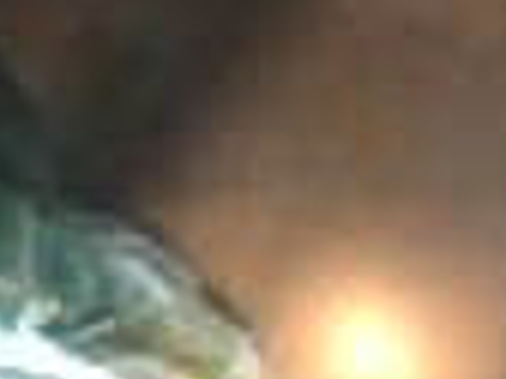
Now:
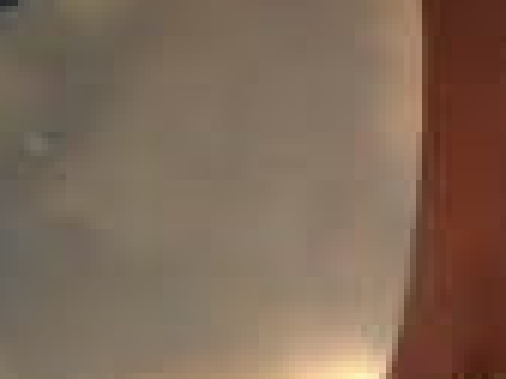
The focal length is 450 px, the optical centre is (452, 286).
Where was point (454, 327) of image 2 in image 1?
hidden
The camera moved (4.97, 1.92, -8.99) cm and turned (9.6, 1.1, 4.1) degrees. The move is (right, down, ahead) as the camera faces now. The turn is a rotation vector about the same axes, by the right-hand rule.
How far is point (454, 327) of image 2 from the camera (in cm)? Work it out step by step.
Same point in image 1: hidden, so can't triangulate
Depth ≈ 78.1 cm
